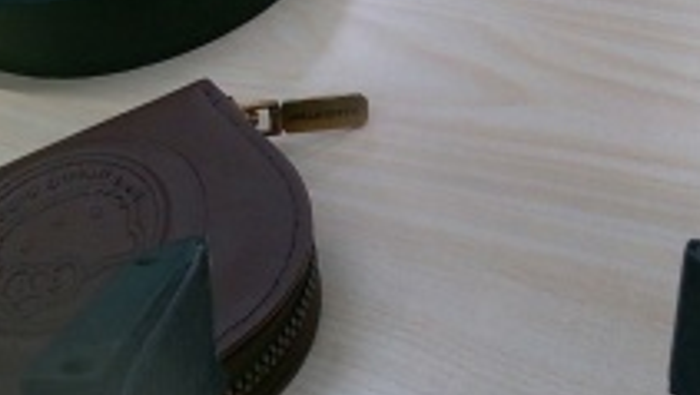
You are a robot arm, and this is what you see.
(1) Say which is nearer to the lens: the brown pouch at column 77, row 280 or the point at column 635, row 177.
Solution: The brown pouch at column 77, row 280 is nearer the lens.
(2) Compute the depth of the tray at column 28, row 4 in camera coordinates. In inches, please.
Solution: 8.7in from the camera.
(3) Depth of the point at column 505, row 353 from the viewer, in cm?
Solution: That's 15.5cm.
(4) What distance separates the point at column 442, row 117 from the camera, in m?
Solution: Estimated at 0.203m.
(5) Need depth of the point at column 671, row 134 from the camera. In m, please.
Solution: Maybe 0.185m.
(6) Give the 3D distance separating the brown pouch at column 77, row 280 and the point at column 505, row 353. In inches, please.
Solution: Roughly 3.6in in a straight line.
